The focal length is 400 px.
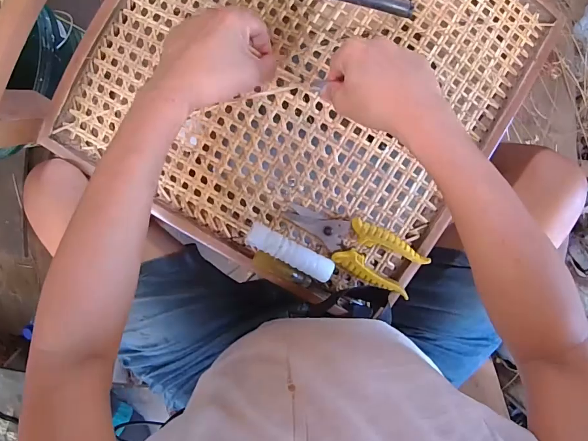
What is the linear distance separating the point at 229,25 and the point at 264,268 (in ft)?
0.860

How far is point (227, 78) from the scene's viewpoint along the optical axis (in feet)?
1.034

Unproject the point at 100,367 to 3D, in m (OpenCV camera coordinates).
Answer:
(-0.150, 0.110, 0.267)

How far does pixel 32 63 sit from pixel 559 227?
2.602 feet

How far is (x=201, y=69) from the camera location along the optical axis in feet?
0.971

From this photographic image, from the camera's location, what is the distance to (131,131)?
0.276m

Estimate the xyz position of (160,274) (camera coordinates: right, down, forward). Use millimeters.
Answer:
(-156, 61, 447)

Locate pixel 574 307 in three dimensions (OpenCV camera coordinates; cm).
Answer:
(21.2, 6.5, 24.6)

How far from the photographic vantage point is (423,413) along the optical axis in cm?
26.2

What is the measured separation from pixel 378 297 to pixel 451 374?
0.148m

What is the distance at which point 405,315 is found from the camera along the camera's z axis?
47.4cm

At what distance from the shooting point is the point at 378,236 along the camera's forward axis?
1.414 ft

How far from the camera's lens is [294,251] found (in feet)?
1.419

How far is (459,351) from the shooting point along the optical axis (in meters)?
0.462

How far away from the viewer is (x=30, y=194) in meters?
0.394
